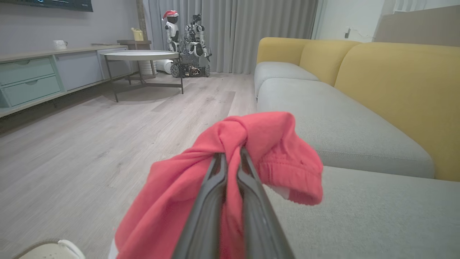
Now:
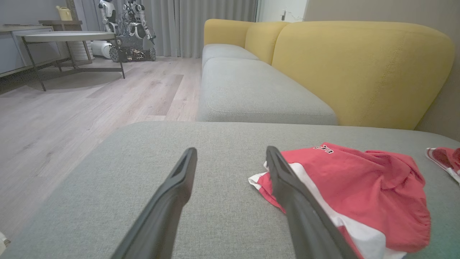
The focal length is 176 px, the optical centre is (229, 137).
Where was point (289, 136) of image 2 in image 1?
[398, 199]
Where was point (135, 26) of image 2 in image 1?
[194, 45]
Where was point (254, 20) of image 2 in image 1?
[310, 36]
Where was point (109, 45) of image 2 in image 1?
[171, 62]
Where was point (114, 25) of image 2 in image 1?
[176, 44]
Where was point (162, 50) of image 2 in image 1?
[216, 66]
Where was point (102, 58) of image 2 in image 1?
[163, 73]
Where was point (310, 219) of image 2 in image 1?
on the gripper
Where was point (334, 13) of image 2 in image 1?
[416, 34]
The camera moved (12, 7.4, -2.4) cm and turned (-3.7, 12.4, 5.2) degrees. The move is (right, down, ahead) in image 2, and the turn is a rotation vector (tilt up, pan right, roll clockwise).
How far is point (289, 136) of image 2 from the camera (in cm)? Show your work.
In image 1: (398, 199)
Lens distortion: too large to triangulate
Depth ≈ 42.8 cm
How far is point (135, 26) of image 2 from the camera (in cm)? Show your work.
In image 1: (194, 45)
Lens distortion: small
Without the rotation = (194, 45) rotated by (3.7, -12.4, -5.2) degrees = (140, 28)
Shift in x = 140 - 135 = 5 px, too small to triangulate
Depth ≈ 271.3 cm
